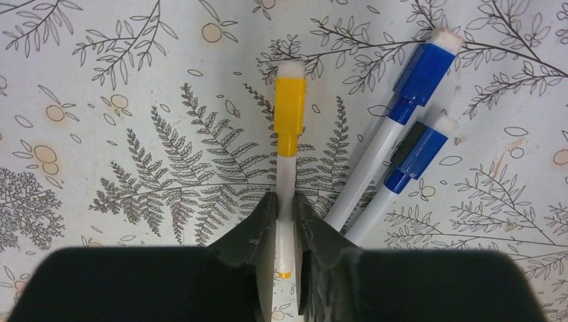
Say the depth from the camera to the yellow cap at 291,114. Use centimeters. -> 12.1 cm
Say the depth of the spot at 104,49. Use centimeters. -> 13.0 cm
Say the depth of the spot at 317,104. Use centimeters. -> 13.5 cm
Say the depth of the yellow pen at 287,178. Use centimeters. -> 13.9 cm
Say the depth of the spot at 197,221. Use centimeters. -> 15.9 cm
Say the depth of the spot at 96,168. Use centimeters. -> 15.0 cm
